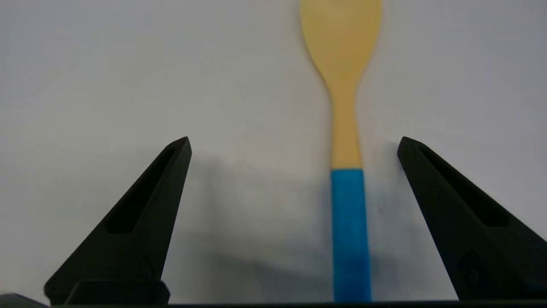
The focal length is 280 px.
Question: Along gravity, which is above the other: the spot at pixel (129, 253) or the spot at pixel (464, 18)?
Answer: The spot at pixel (129, 253) is higher.

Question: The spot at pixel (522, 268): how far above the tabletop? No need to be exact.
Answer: It's 0.07 meters up.

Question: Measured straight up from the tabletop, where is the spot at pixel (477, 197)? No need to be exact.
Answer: It's 0.05 meters up.

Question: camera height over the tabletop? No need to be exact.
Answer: The camera is at 0.14 meters.

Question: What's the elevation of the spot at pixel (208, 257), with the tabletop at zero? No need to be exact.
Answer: It's 0.00 meters up.

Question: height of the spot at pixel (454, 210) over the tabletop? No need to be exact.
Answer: Its height is 0.05 meters.

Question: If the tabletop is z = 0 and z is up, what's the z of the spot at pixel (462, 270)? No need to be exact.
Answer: It's 0.05 meters up.

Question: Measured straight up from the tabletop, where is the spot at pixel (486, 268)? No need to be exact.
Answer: It's 0.06 meters up.

